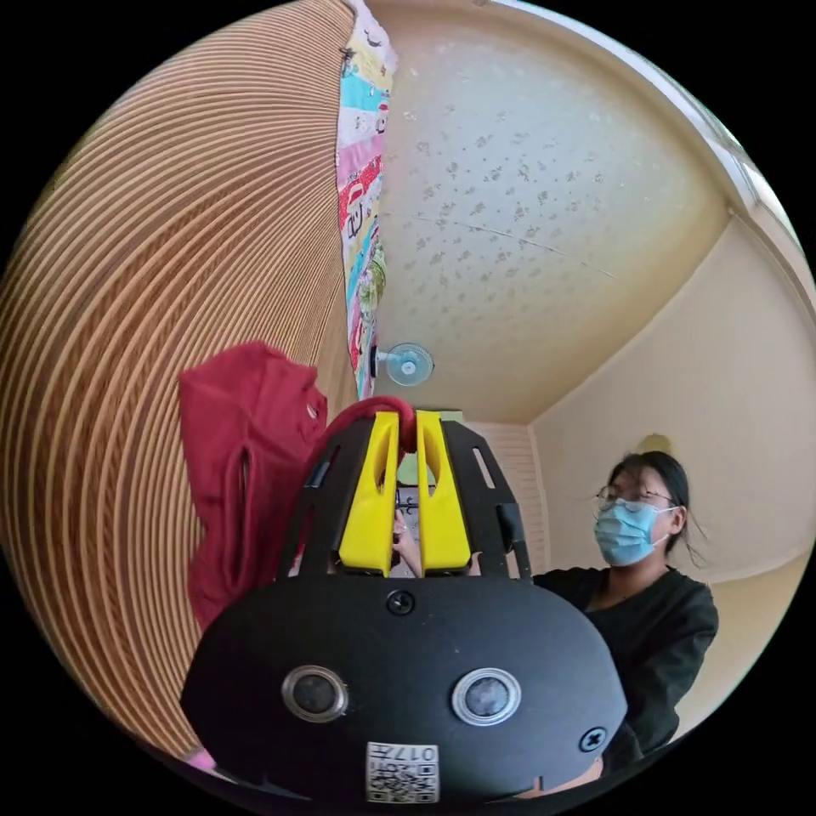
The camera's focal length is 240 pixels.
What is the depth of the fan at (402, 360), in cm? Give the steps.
Real size ≈ 36.5 cm
Endpoints: (399, 345), (407, 386)
Size in pixels = √((407 − 399)² + (386 − 345)²) = 42 px
Distance from the camera = focal length × real size / size in pixels = 240 × 36.5 / 42 = 208.6 cm
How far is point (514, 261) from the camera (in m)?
1.392
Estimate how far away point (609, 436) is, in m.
2.383
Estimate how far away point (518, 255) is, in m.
1.347
